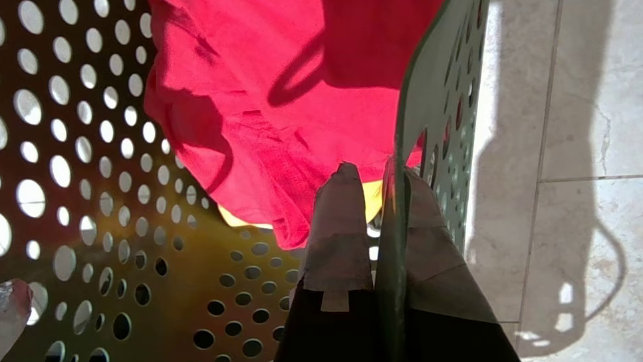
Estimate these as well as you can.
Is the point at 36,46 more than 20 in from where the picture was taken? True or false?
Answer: False.
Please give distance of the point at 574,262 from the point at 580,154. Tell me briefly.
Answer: The 3D distance between the point at 574,262 and the point at 580,154 comes to 13.4 cm.
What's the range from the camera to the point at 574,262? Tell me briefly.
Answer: The point at 574,262 has a depth from the camera of 46.4 cm.
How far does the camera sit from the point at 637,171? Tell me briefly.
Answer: The point at 637,171 has a depth from the camera of 40.6 cm.
